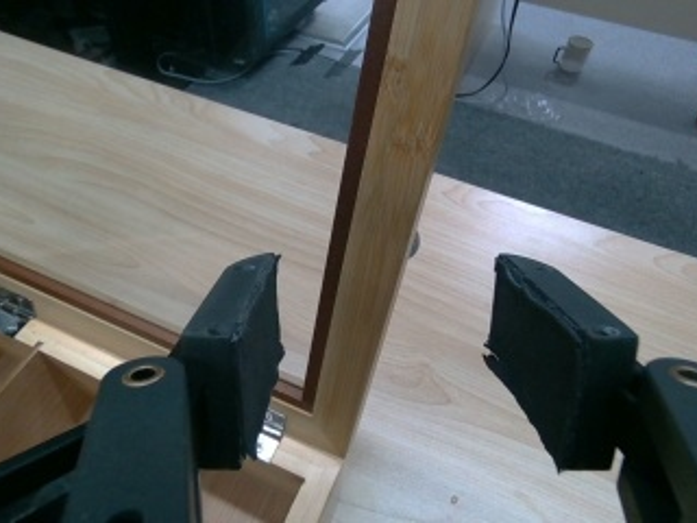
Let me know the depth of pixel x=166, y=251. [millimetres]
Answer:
Roughly 343 mm.
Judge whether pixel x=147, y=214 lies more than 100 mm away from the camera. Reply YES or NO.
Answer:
YES.
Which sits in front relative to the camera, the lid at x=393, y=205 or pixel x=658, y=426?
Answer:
Pixel x=658, y=426.
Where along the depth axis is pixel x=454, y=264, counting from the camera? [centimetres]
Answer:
Roughly 34.5 cm.
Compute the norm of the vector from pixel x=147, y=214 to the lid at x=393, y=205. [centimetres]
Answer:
Roughly 28.7 cm.
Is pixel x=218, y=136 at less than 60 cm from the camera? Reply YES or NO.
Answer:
YES.
